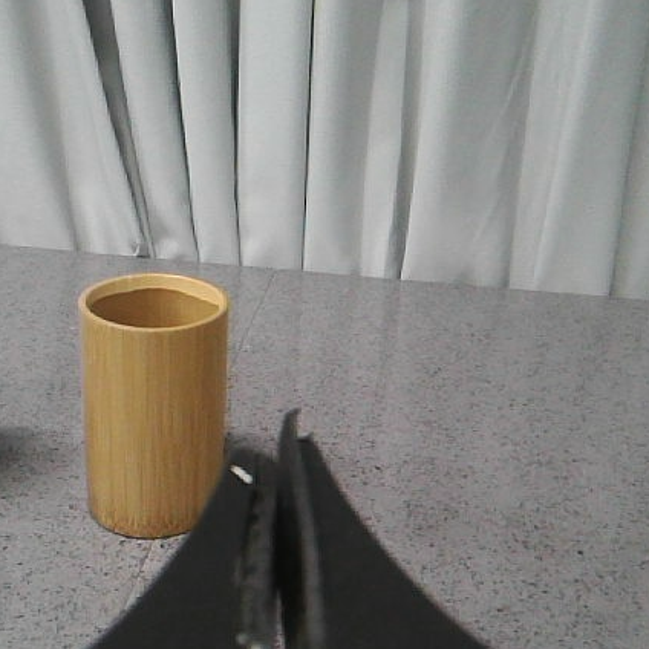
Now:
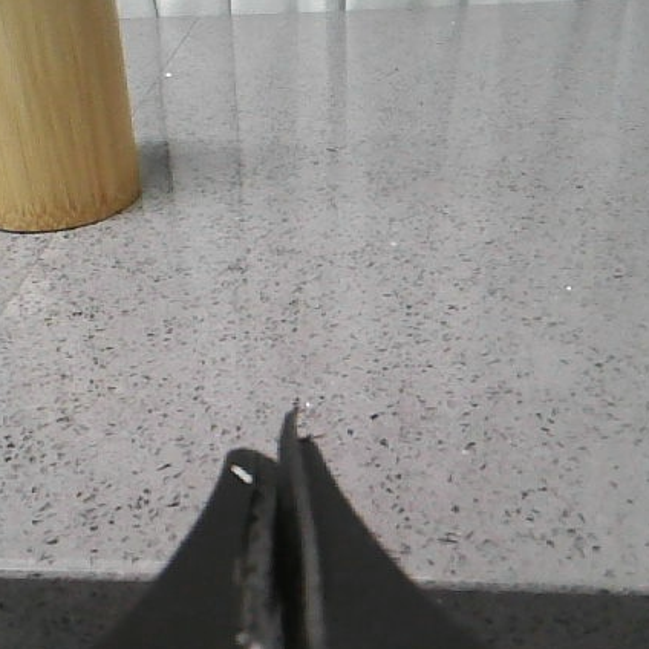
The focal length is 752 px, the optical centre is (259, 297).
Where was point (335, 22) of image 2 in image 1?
[391, 294]
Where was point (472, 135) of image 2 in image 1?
[497, 468]
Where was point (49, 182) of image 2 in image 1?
[156, 504]
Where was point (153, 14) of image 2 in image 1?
[237, 263]
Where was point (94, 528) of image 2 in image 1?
out of view
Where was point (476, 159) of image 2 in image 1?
[498, 501]
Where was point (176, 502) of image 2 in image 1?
out of view
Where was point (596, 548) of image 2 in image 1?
out of view
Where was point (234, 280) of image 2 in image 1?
hidden
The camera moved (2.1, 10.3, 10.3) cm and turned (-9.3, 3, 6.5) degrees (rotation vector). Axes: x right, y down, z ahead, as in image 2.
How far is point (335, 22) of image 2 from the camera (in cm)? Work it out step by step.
Same point in image 1: (391, 294)
Lens distortion: small
Corrected for the turn = (391, 294) rotated by (9.3, -3, -6.5) degrees = (344, 159)
Parallax in y = 159 - 22 = 137 px
Pixels from centre = 159 - 297 = -138 px
Depth = (focal length × move down - pixels from centre × move ahead) / parallax = (752 × 10.3 - (-138) × 10.3) / 137 = (7745.6 - (-1421.4)) / 137 = 9167 / 137 = 66.9 cm
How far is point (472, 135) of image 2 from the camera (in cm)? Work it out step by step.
Same point in image 1: (497, 468)
Lens distortion: small
Corrected for the turn = (497, 468) rotated by (9.3, -3, -6.5) degrees = (460, 317)
Parallax in y = 317 - 135 = 182 px
Pixels from centre = 317 - 297 = 20 px
Depth = (focal length × move down - pixels from centre × move ahead) / parallax = (752 × 10.3 - 20 × 10.3) / 182 = (7745.6 - 206) / 182 = 7539.6 / 182 = 41.4 cm
